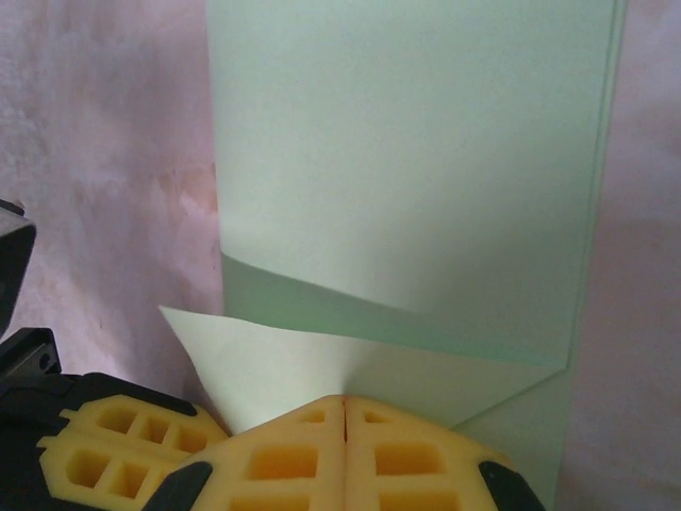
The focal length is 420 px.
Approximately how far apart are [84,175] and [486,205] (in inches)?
8.05

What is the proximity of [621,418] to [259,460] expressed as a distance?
0.192 feet

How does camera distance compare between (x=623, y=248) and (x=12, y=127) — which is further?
(x=12, y=127)

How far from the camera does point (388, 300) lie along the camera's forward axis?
0.300ft

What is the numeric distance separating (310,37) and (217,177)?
0.052 m

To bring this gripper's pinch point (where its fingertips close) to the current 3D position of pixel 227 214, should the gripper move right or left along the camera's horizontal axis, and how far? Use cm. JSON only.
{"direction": "left", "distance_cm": 3.5}

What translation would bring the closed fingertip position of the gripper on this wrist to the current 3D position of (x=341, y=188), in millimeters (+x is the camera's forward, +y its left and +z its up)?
(3, 1, 52)

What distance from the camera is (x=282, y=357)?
11.4 centimetres

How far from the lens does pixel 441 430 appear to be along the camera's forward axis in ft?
0.243

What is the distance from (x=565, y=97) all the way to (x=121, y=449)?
0.138 metres

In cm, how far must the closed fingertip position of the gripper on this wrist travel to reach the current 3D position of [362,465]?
3.1

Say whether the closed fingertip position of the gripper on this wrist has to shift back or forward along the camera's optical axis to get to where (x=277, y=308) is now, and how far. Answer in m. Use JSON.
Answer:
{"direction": "forward", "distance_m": 0.025}

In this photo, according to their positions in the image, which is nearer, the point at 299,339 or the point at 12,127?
the point at 299,339

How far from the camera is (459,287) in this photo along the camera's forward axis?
0.080m

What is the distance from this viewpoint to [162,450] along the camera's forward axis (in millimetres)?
125

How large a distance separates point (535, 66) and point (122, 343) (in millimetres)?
206

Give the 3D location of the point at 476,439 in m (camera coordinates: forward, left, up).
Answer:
(0.082, -0.027, -0.035)

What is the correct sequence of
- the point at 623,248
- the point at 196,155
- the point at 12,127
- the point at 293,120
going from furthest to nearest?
the point at 12,127 > the point at 196,155 > the point at 293,120 > the point at 623,248

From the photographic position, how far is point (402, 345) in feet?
0.296

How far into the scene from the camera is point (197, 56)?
0.416 ft

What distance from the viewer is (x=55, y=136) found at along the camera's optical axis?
227mm

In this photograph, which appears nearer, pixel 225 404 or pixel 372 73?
pixel 372 73

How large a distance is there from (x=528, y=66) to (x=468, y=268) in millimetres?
35

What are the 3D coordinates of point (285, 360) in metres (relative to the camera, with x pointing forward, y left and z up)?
(0.113, 0.015, -0.027)

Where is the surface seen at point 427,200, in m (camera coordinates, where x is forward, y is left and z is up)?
(0.082, -0.017, 0.012)

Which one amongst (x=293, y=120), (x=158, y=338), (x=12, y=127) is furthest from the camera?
(x=12, y=127)

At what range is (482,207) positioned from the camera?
0.075 meters
